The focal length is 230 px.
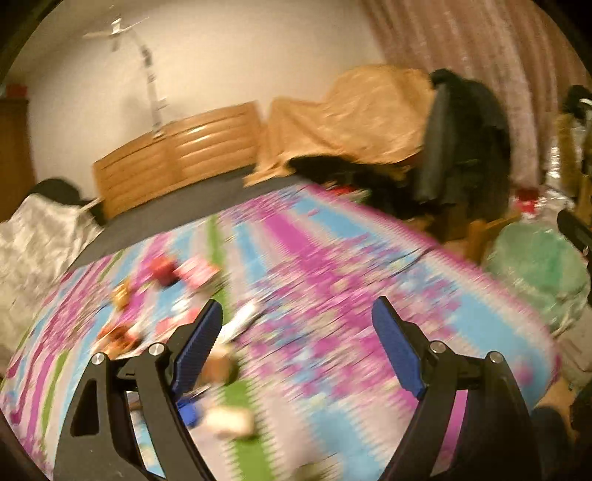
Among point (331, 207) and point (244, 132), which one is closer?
point (331, 207)

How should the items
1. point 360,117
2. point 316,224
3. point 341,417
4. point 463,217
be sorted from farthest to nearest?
point 360,117, point 463,217, point 316,224, point 341,417

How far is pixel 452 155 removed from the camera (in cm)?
86.4

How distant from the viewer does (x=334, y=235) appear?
1.675ft

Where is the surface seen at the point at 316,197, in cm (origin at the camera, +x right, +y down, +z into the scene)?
(6.3, -16.5, 78.2)

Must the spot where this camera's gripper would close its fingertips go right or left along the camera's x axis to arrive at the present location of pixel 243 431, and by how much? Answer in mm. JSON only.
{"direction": "left", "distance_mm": 54}

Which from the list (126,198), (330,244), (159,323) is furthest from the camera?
(126,198)

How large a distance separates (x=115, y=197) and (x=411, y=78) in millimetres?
2478

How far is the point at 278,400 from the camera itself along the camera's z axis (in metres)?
0.212

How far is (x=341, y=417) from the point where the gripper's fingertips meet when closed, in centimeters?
15.9

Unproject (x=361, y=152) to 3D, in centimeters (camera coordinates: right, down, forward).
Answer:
(35.2, -51.3, 115.3)

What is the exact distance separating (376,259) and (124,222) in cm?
153.0

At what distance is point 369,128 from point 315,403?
1.459 metres

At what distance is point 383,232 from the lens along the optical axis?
469 millimetres

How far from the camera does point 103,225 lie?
1300 mm

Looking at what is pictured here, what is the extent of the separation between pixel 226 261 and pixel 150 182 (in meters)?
1.475

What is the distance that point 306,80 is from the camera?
158.5 cm

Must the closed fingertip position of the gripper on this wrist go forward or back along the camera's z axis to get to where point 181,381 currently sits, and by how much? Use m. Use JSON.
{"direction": "back", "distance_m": 0.069}

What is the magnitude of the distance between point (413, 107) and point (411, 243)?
1.240m

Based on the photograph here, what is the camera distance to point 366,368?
22.7 cm

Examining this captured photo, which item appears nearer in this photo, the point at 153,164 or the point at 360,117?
the point at 360,117

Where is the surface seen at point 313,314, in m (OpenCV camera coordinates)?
(0.023, 0.103, 0.322)

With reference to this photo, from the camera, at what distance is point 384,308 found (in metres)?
0.101

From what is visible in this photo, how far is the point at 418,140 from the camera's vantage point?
1075 mm

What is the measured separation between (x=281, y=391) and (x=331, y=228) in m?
0.399

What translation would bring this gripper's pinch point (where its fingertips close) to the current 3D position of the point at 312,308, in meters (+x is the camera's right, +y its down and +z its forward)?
(0.022, 0.061, 0.203)

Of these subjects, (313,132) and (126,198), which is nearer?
(313,132)
